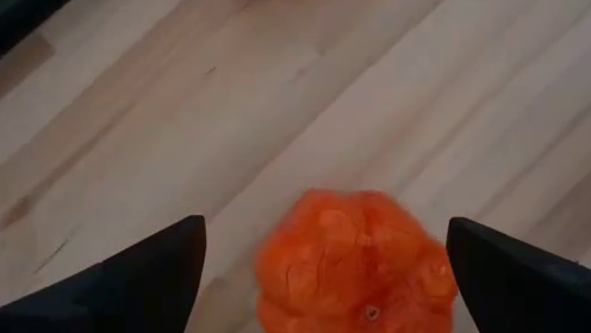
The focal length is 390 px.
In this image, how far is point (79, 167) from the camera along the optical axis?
19.1cm

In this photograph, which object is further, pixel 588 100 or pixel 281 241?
pixel 588 100

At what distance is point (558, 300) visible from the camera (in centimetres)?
6.9

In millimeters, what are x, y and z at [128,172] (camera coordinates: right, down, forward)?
(-83, 3, 191)

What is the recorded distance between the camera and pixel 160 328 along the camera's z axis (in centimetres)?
7.8

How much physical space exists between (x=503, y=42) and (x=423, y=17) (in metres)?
0.045

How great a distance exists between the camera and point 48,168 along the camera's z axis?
0.191 meters

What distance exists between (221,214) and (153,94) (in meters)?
0.069

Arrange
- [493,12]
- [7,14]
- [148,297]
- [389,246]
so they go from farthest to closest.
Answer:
[493,12] → [7,14] → [389,246] → [148,297]

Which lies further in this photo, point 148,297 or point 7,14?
point 7,14

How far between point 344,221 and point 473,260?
4.9 centimetres

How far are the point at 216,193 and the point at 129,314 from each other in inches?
4.96

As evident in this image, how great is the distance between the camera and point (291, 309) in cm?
13.2

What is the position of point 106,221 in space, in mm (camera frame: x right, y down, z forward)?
(-93, 27, 189)

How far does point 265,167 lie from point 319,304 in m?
0.081

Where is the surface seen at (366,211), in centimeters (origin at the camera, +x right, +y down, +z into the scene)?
(2.6, 1.7, 14.0)

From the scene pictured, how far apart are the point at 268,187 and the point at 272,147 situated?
2.0 cm

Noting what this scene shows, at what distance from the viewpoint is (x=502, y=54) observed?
0.665 feet

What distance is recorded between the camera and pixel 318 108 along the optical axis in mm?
197

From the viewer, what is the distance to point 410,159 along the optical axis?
196 millimetres

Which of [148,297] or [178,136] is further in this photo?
[178,136]

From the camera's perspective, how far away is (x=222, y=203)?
19.1cm

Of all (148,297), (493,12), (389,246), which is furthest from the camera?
(493,12)
